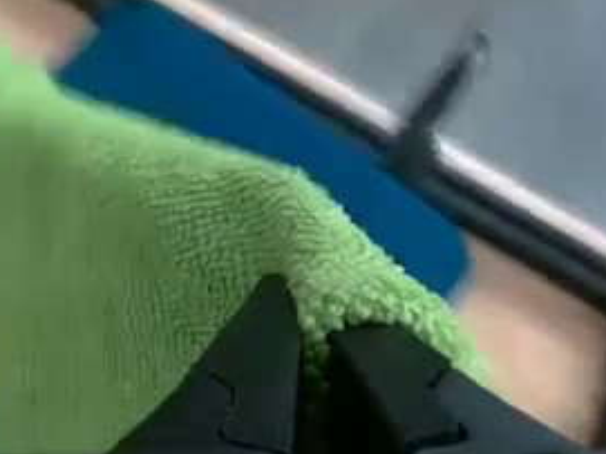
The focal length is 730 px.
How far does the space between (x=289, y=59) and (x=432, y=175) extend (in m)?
0.095

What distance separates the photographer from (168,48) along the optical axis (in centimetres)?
30.3

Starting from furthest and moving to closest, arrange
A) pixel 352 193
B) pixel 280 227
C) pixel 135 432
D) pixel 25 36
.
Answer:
pixel 25 36, pixel 352 193, pixel 280 227, pixel 135 432

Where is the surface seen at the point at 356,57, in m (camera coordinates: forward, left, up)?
(1.445, -0.104, 0.338)

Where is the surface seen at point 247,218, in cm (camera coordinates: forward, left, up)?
(11.0, 0.9, 0.1)

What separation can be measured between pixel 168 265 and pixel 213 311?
13 millimetres

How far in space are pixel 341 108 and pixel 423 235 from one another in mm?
99

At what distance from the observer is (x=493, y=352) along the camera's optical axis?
361 millimetres

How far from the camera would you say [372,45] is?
4.803 feet

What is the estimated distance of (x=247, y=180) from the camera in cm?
11.2

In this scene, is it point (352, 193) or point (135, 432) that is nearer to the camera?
point (135, 432)

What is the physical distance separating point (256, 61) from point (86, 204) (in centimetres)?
24.6

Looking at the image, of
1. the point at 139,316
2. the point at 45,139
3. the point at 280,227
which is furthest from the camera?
the point at 45,139

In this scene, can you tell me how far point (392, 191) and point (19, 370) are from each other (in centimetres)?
18.4

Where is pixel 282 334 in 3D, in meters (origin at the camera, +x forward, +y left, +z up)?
(0.085, 0.003, -0.012)

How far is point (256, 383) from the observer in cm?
7.2

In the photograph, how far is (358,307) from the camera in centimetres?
9.0

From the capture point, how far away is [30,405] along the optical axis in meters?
0.151

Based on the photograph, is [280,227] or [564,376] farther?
[564,376]

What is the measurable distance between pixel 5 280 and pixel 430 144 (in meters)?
0.244

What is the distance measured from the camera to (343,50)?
1444mm

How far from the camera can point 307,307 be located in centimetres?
9.3

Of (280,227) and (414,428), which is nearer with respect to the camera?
(414,428)
